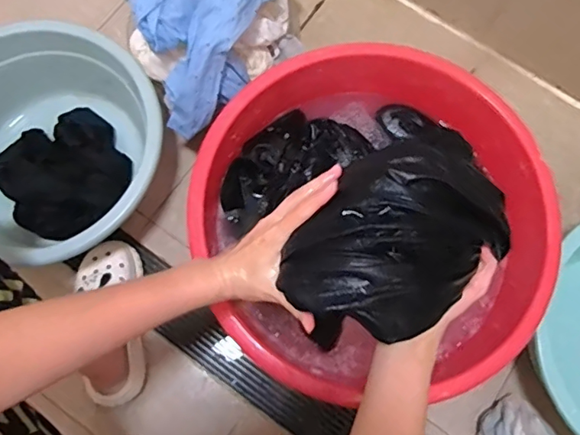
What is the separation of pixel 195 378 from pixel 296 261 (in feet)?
1.560

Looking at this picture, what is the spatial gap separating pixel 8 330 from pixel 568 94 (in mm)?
986

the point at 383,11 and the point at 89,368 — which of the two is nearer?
the point at 89,368

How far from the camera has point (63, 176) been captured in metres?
0.875

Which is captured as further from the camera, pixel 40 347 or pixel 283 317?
pixel 283 317

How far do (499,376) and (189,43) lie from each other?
71.6cm

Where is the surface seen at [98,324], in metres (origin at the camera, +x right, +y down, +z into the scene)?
(-0.163, 0.090, 0.441)

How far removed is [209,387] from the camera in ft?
2.791

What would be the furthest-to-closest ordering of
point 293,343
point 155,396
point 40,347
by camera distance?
point 155,396, point 293,343, point 40,347

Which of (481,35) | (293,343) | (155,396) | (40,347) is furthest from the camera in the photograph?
(481,35)

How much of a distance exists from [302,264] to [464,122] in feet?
1.509

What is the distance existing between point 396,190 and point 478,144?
0.404m

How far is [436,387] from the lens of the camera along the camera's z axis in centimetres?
67.1

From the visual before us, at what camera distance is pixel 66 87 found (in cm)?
90.2

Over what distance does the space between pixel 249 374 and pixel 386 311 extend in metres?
0.476

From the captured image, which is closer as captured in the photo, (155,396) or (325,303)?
(325,303)

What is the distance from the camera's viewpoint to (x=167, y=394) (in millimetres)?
847

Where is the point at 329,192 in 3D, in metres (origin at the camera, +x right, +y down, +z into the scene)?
(0.035, -0.023, 0.468)

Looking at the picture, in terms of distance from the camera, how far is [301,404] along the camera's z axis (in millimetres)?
845

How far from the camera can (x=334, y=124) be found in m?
0.844

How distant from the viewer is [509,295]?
2.539 ft

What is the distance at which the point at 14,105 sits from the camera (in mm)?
889

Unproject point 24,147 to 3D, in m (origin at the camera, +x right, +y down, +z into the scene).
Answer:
(-0.469, -0.124, 0.903)
